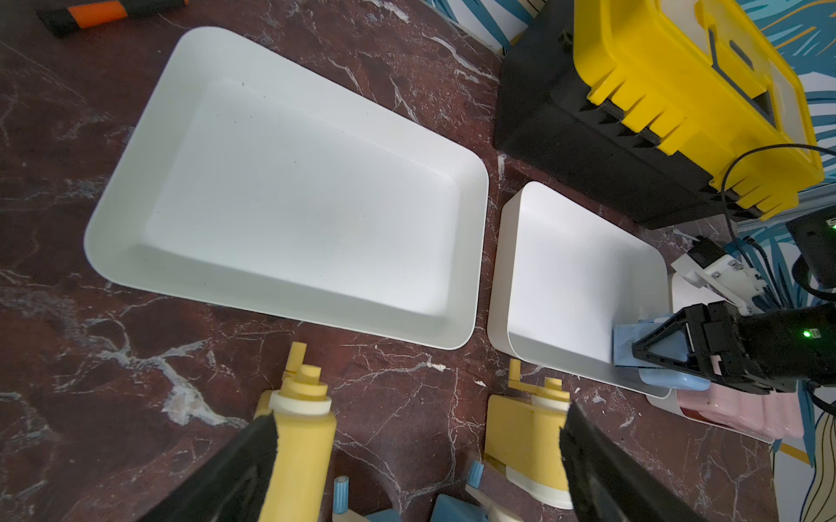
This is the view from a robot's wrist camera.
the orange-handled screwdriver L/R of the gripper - left
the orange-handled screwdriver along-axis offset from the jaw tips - 7.8 inches
